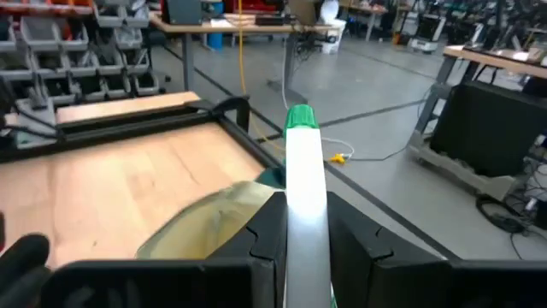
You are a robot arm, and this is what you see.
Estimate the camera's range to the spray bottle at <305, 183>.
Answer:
About 4 inches.
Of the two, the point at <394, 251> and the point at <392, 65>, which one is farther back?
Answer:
The point at <392, 65>.
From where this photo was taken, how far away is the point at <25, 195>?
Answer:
About 14 inches.
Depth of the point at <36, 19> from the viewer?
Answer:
About 59 inches.
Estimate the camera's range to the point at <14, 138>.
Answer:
About 17 inches.
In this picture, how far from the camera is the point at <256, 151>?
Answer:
About 20 inches.
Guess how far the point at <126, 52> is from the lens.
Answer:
About 71 inches.
